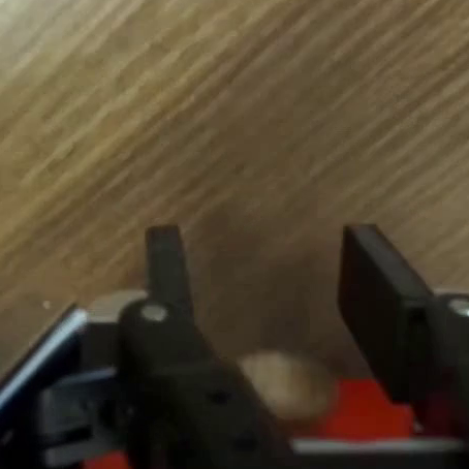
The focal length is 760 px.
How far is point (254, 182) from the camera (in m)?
0.201
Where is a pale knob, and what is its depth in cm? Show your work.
Location: (289, 384)
Opposite edges: (268, 350), (322, 418)
Size in the image = sqrt((322 - 268)^2 + (418 - 350)^2) = 87 px
Actual size ≈ 2.5 cm
Depth = focal length * actual size / size in the image = 760 * 2.5 / 87 = 21.8 cm
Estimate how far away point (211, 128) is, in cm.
19.9
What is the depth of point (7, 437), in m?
0.100
